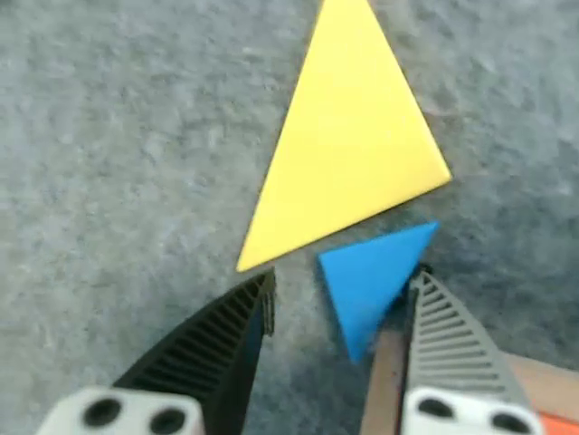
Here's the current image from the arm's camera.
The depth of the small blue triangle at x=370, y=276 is 11.7 cm.
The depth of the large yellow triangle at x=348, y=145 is 11.7 cm.
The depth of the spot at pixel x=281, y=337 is 13.8 cm.
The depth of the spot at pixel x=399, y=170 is 11.3 cm.
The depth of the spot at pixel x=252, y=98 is 13.3 cm.
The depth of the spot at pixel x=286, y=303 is 13.6 cm.
